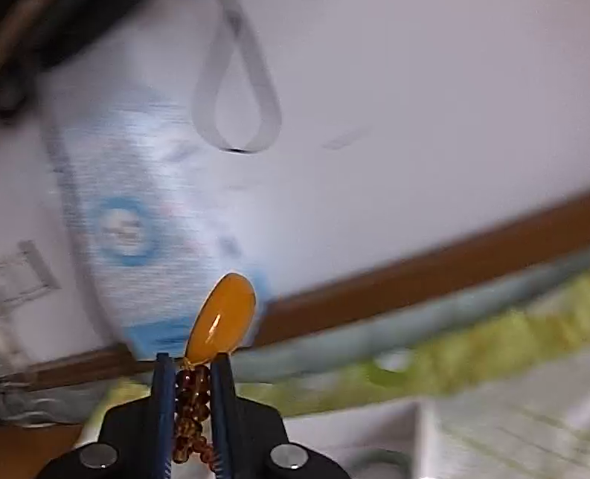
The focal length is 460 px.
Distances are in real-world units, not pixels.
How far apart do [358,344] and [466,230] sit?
6.95 inches

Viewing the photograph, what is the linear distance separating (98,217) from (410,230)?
12.27 inches

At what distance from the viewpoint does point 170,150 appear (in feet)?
1.368

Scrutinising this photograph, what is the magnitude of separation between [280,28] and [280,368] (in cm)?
38.0

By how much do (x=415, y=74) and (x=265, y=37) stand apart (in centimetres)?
14.2

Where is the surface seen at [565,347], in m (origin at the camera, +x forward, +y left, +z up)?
(0.357, -0.252, -0.092)

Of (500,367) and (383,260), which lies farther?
(383,260)

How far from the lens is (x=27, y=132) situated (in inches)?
19.93

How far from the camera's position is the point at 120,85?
0.410 m

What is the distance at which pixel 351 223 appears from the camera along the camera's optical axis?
460mm

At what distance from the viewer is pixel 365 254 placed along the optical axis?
1.538 feet

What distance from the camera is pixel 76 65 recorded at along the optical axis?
42.9 centimetres

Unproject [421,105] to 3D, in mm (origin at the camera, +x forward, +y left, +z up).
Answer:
(398, -120, 120)

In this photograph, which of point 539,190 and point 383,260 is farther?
point 383,260

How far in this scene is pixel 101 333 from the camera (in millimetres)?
623

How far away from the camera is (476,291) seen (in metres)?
0.450

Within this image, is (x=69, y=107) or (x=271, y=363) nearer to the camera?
(x=69, y=107)

